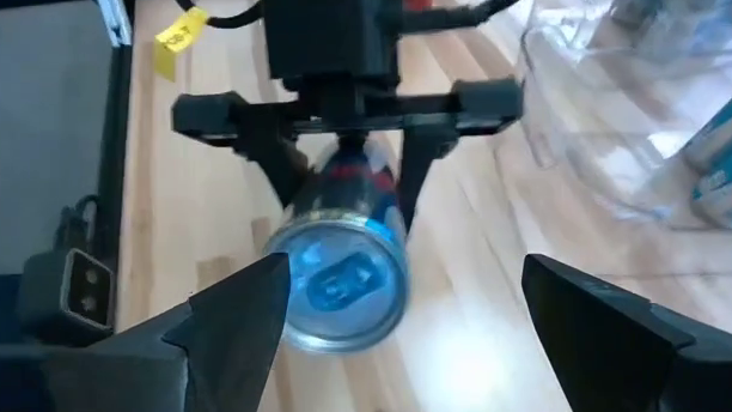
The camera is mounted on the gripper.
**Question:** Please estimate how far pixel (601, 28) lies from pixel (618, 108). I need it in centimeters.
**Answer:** A straight line from pixel (601, 28) to pixel (618, 108) would be 14.8 centimeters long.

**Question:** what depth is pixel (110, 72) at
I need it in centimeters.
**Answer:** The estimated depth of pixel (110, 72) from the camera is 41.0 centimeters.

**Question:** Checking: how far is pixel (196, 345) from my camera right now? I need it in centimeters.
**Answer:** The depth of pixel (196, 345) is 6.1 centimeters.

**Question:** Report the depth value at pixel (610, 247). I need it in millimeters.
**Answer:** Seen from the camera, pixel (610, 247) lies at a depth of 303 millimeters.

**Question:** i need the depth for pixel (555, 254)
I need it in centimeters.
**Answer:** Pixel (555, 254) sits 29.9 centimeters from the camera.

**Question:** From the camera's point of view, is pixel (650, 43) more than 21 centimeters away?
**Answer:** Yes.

